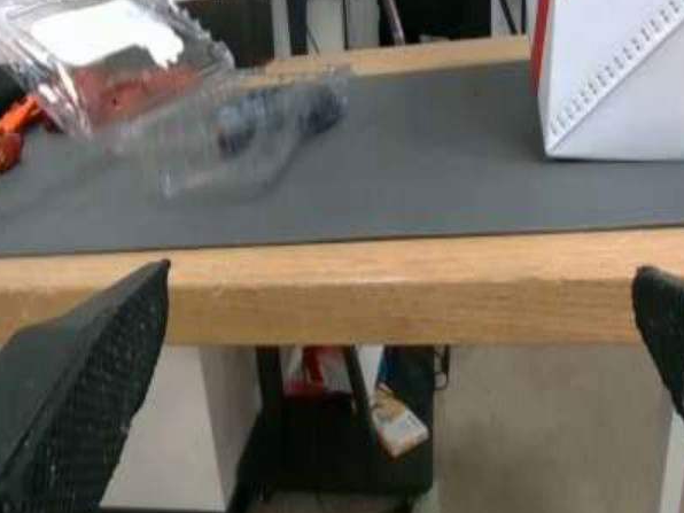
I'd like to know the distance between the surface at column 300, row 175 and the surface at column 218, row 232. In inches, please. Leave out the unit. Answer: 3.0
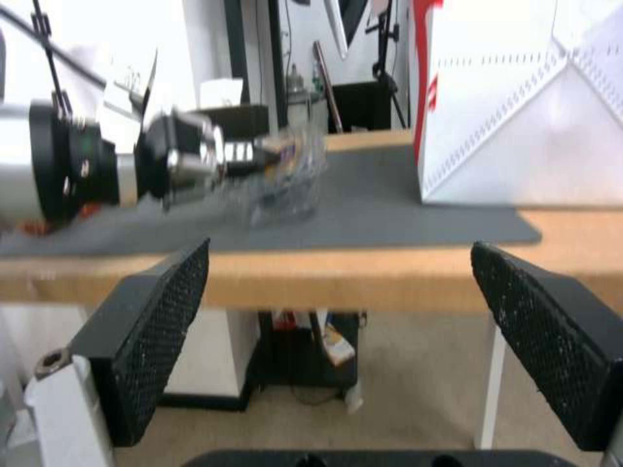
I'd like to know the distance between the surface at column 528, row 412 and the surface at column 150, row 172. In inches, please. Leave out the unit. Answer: 51.7
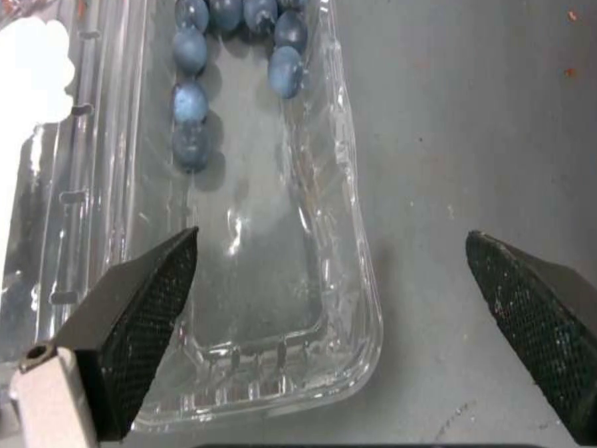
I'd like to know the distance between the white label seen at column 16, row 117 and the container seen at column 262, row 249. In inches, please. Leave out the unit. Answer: 4.9
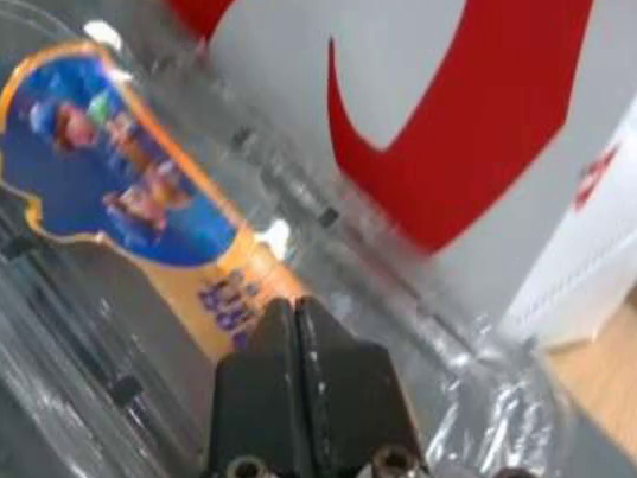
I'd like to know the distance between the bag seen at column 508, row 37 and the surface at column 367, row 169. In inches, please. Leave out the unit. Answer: 3.2
